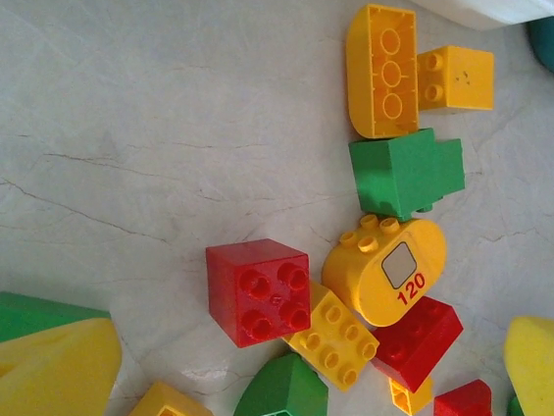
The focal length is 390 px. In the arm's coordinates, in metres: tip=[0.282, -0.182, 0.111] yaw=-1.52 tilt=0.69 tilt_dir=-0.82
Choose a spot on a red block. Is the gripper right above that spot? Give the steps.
Red block: at (258, 279)
Spot straight below the gripper: (221, 281)
Error right in the picture ≈ 0.011 m
Error up in the picture ≈ 0.001 m
Picture right, in the arm's axes = (cos(yaw), sin(yaw)) = (cos(-1.52), sin(-1.52)) = (0.051, -0.999)
Picture up, in the arm's axes = (-sin(yaw), cos(yaw)) = (0.999, 0.051)
Move = error right × picture right + error up × picture up = 0.011 × (0.051, -0.999) + 0.001 × (0.999, 0.051) = (0.002, -0.011) m
New position = tip + move = (0.282, -0.182) + (0.002, -0.011) = (0.284, -0.193) m
Length of the move = √(0.002² + (-0.011)²) = 0.011 m
Lined up (within 0.02 m)? 0.011 < 0.02, so yes
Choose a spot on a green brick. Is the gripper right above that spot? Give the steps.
Green brick: at (286, 394)
Spot straight below the gripper: (221, 281)
Error right in the picture ≈ 0.031 m
Error up in the picture ≈ -0.056 m
Picture right, in the arm's axes = (cos(yaw), sin(yaw)) = (cos(-1.52), sin(-1.52)) = (0.051, -0.999)
Picture up, in the arm's axes = (-sin(yaw), cos(yaw)) = (0.999, 0.051)
Move = error right × picture right + error up × picture up = 0.031 × (0.051, -0.999) + (-0.056) × (0.999, 0.051) = (-0.054, -0.034) m
New position = tip + move = (0.282, -0.182) + (-0.054, -0.034) = (0.228, -0.216) m
Length of the move = √((-0.054)² + (-0.034)²) = 0.064 m
Lined up (within 0.02 m)? 0.064 ≥ 0.02, so no
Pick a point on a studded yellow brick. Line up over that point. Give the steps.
Studded yellow brick: at (336, 345)
Spot straight below the gripper: (221, 281)
Error right in the picture ≈ 0.062 m
Error up in the picture ≈ -0.043 m
Picture right, in the arm's axes = (cos(yaw), sin(yaw)) = (cos(-1.52), sin(-1.52)) = (0.051, -0.999)
Picture up, in the arm's axes = (-sin(yaw), cos(yaw)) = (0.999, 0.051)
Move = error right × picture right + error up × picture up = 0.062 × (0.051, -0.999) + (-0.043) × (0.999, 0.051) = (-0.040, -0.064) m
New position = tip + move = (0.282, -0.182) + (-0.040, -0.064) = (0.242, -0.246) m
Length of the move = √((-0.040)² + (-0.064)²) = 0.075 m
Lined up already (within 0.02 m)? 0.075 ≥ 0.02, so no
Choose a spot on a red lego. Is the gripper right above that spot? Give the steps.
Red lego: at (465, 406)
Spot straight below the gripper: (221, 281)
Error right in the picture ≈ 0.167 m
Error up in the picture ≈ -0.110 m
Picture right, in the arm's axes = (cos(yaw), sin(yaw)) = (cos(-1.52), sin(-1.52)) = (0.051, -0.999)
Picture up, in the arm's axes = (-sin(yaw), cos(yaw)) = (0.999, 0.051)
Move = error right × picture right + error up × picture up = 0.167 × (0.051, -0.999) + (-0.110) × (0.999, 0.051) = (-0.101, -0.172) m
New position = tip + move = (0.282, -0.182) + (-0.101, -0.172) = (0.181, -0.354) m
Length of the move = √((-0.101)² + (-0.172)²) = 0.199 m
Lined up (within 0.02 m)? 0.199 ≥ 0.02, so no
